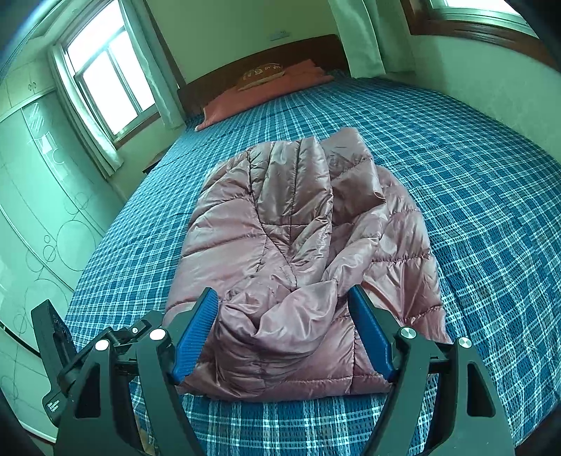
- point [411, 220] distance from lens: 20.6 centimetres
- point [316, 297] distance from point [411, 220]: 14.9 centimetres
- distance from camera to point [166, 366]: 6.1 centimetres
